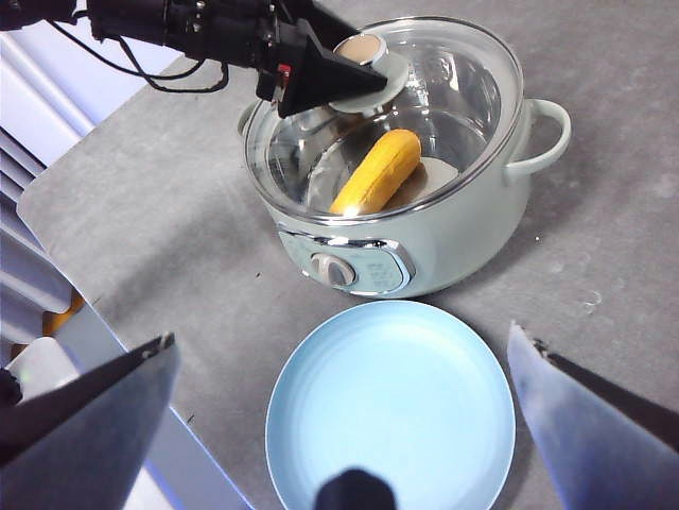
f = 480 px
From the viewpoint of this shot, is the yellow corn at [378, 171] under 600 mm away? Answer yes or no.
Yes
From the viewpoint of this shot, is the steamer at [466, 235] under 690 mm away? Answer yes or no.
Yes
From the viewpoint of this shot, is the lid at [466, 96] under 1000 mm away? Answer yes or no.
Yes
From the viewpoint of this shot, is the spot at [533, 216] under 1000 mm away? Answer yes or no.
Yes
